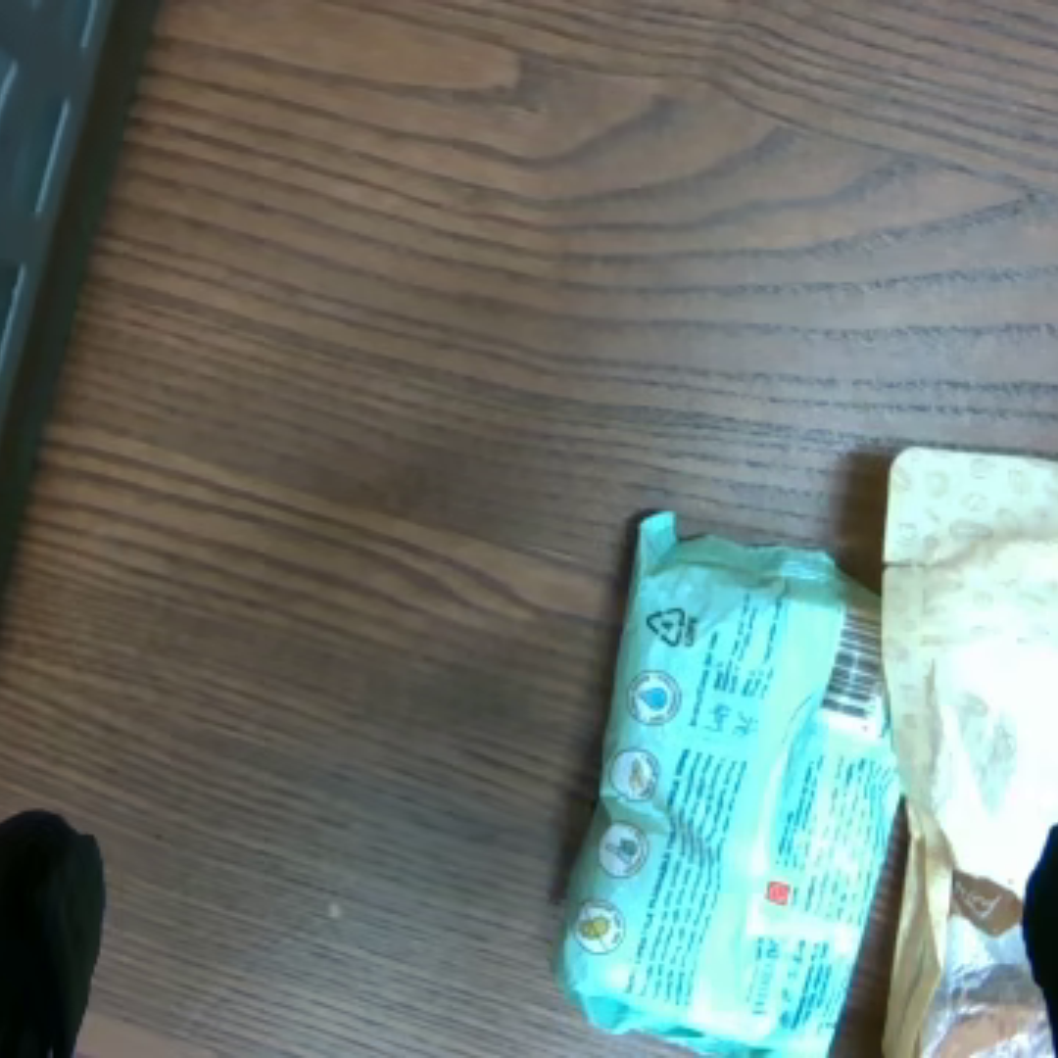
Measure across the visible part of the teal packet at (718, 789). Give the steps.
True span ~ 7.0 cm
Endpoints: (604, 767), (890, 824)
Span in pixels = sqrt((890 - 604)**2 + (824 - 767)**2) = 292 px
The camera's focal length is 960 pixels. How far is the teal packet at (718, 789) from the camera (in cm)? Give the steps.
Distance from the camera = focal length * true span / span in pixels = 960 * 7.0 / 292 = 23.0 cm
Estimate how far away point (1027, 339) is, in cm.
23.9
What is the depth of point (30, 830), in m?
0.088
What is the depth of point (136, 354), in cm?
25.5
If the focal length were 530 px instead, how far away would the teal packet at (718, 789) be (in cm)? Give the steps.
Distance from the camera = focal length * true span / span in pixels = 530 * 7.0 / 292 = 12.7 cm
